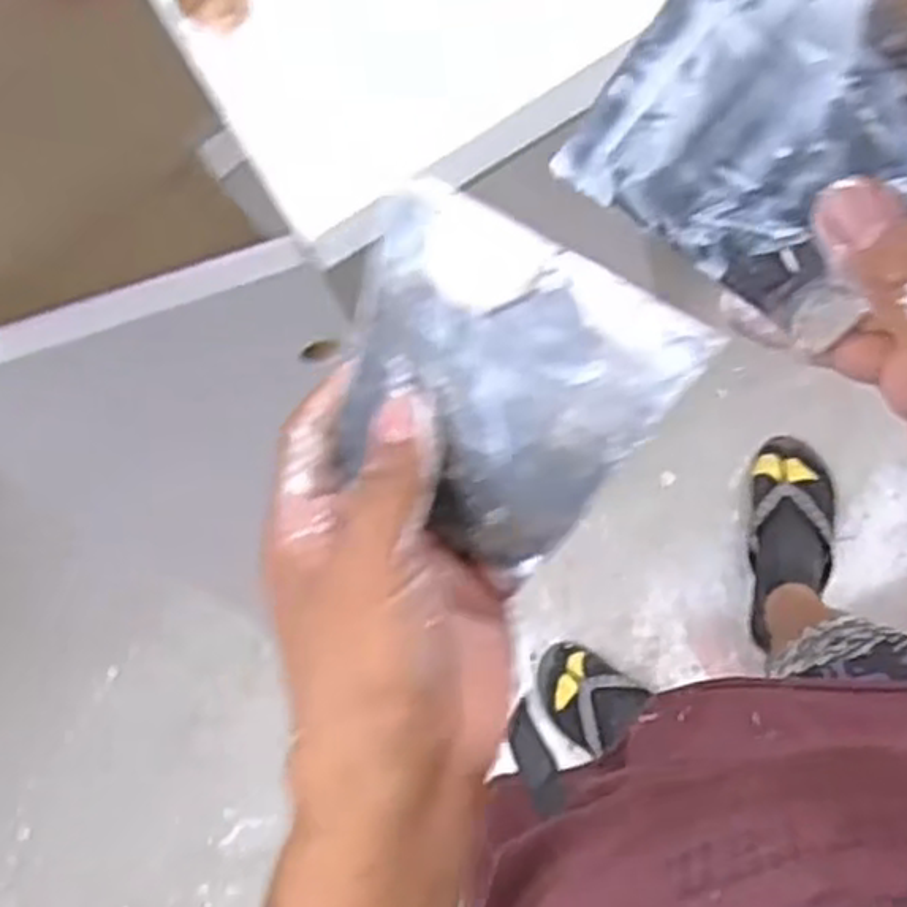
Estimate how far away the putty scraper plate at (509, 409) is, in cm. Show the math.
Edges: (385, 200), (682, 394)
Real span ≈ 11.0 cm
Span in pixels = √((682 − 385)² + (394 − 200)²) = 355 px
Focal length ≈ 1070 px
Distance = focal length × real span / span in pixels = 1070 × 11.0 / 355 = 33.2 cm
